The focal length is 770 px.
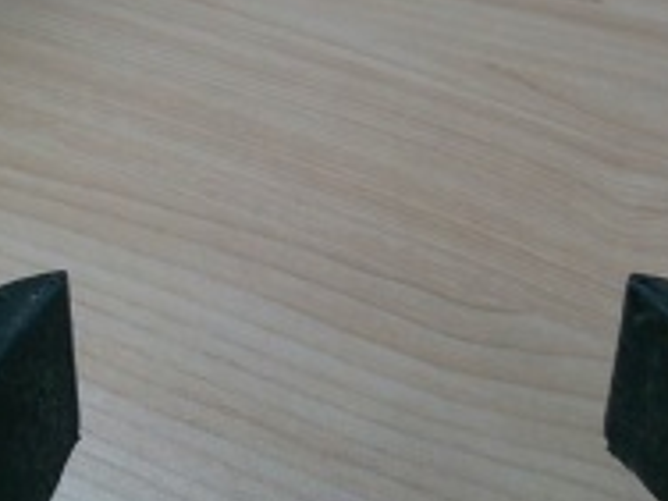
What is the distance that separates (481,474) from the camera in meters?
0.150

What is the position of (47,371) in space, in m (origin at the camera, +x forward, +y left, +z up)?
(0.086, 0.033, -0.014)

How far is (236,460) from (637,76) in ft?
0.583

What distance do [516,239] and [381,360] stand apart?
2.03 inches

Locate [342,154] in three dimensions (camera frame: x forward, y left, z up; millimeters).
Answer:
(215, -2, 26)

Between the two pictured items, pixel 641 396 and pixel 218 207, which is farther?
pixel 218 207

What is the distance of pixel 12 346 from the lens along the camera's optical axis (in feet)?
0.254

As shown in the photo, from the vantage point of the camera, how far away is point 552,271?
188 mm

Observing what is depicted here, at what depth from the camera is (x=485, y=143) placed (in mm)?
221

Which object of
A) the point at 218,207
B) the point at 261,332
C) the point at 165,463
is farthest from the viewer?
the point at 218,207

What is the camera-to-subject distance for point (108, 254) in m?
0.184

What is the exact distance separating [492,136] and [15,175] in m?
0.132

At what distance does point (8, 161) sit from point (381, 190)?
0.102 m

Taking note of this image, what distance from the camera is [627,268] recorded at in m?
0.190

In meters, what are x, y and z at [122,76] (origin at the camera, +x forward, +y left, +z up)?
(0.236, 0.066, 0.054)

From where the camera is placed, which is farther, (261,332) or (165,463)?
(261,332)

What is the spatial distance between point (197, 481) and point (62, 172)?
10.0 cm

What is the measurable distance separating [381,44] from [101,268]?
12.5cm

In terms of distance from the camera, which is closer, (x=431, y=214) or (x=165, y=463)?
(x=165, y=463)

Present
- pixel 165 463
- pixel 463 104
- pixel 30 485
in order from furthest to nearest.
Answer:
pixel 463 104 → pixel 165 463 → pixel 30 485

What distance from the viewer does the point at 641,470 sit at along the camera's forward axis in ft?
0.306

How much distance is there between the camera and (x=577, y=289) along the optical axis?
0.606 feet

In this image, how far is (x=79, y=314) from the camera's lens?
0.171 m
